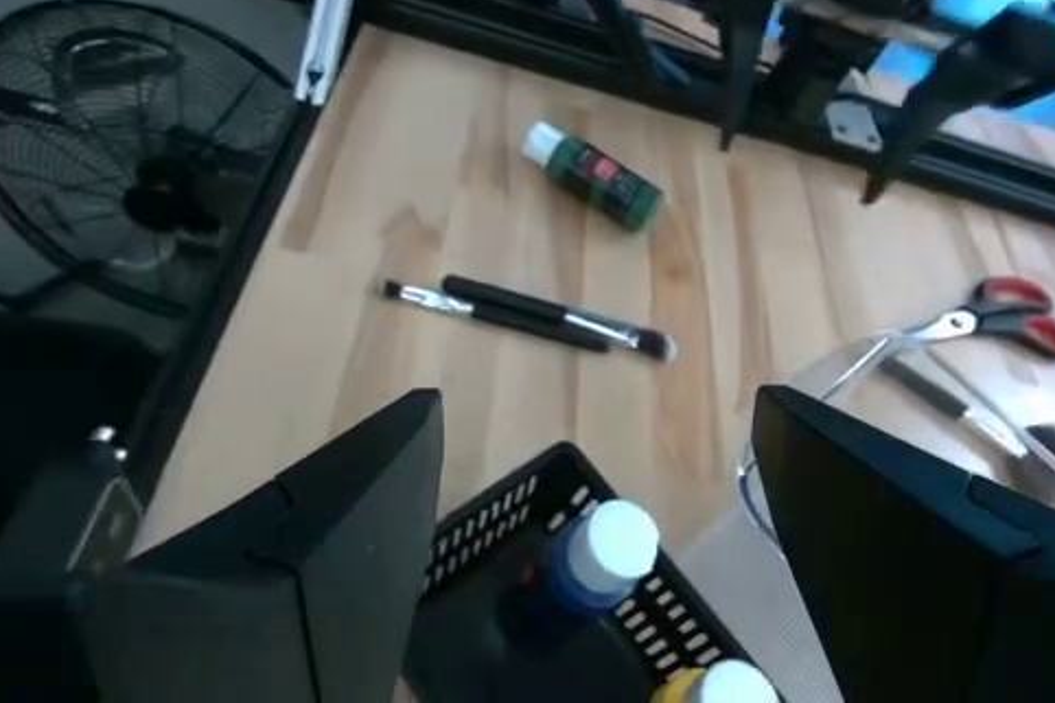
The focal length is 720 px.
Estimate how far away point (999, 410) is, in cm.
48.6
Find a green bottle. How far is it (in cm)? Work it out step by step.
Pixel: (587, 174)
Endpoints: (528, 136), (654, 215)
Span in the image = √((654 − 528)² + (215 − 136)²) = 149 px
True span ≈ 10.1 cm
Depth = focal length × true span ÷ span in the image = 720 × 10.1 ÷ 149 = 48.8 cm
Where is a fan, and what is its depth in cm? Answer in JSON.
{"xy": [121, 176], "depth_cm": 104.4}
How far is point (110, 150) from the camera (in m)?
1.017
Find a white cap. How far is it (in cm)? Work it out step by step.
Pixel: (611, 550)
Endpoints: (580, 582), (646, 515)
Span in the image = √((646 − 580)² + (582 − 515)²) = 94 px
True span ≈ 3.2 cm
Depth = focal length × true span ÷ span in the image = 720 × 3.2 ÷ 94 = 24.5 cm
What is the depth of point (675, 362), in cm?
43.1
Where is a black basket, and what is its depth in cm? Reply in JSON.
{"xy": [662, 638], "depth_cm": 30.4}
